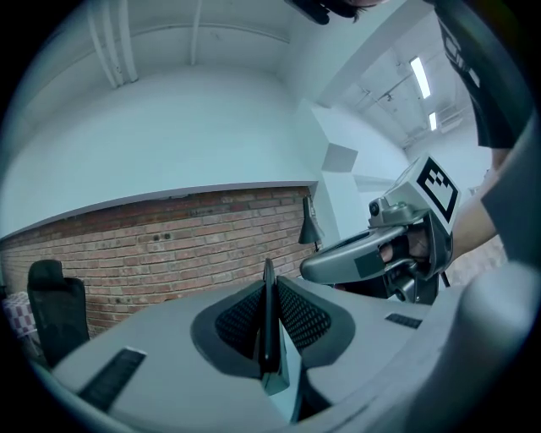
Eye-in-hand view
**Question:** If I'm looking through this camera, how far away is point (161,184)? Answer in a sentence.
**Answer:** The camera is 52.7 centimeters from point (161,184).

**Question:** Work out how far point (214,197) is from the camera's viewpoint. Tell me briefly.
**Answer:** Somewhere near 74.8 centimeters.

**Question:** Quick one: depth of point (200,139)? Answer in a sentence.
**Answer:** It's 65.4 centimeters away.

